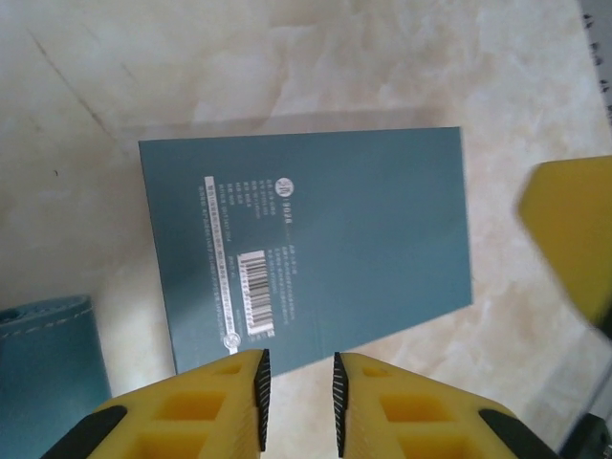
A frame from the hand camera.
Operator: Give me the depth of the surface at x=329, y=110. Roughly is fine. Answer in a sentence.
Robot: The surface at x=329, y=110 has a depth from the camera of 6 inches.
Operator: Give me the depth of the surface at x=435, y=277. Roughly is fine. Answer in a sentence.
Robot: The surface at x=435, y=277 has a depth from the camera of 7 inches.
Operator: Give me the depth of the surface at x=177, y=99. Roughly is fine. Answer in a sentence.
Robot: The surface at x=177, y=99 has a depth from the camera of 5 inches.
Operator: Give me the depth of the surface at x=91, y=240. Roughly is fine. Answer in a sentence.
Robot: The surface at x=91, y=240 has a depth from the camera of 5 inches.
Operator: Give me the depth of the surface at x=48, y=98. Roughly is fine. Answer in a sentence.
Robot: The surface at x=48, y=98 has a depth from the camera of 5 inches.
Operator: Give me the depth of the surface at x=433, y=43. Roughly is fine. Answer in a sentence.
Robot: The surface at x=433, y=43 has a depth from the camera of 8 inches.
